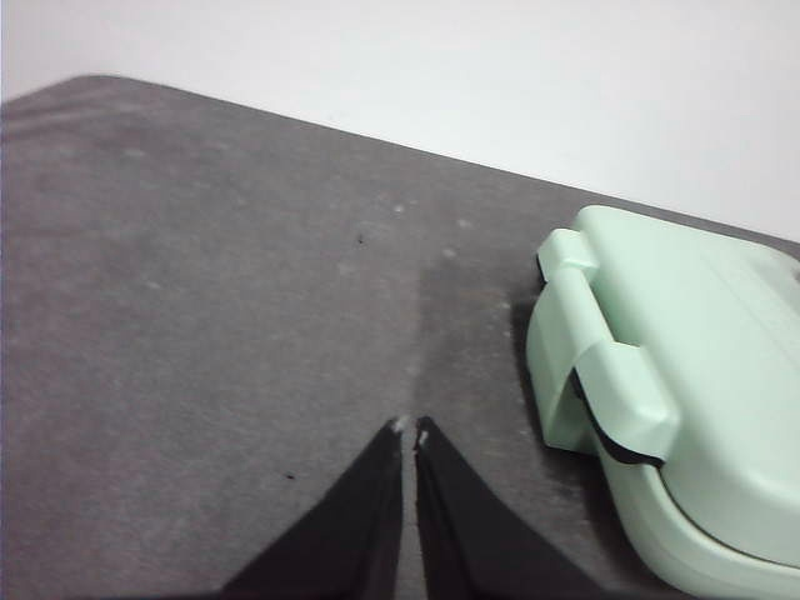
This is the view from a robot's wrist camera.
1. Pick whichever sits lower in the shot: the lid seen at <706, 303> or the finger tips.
The finger tips.
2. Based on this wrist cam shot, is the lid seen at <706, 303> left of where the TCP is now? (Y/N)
N.
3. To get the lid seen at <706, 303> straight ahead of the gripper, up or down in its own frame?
Down.
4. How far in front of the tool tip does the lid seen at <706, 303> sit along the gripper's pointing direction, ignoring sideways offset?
Approx. 17.5 cm.
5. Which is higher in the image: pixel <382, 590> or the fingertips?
The fingertips.
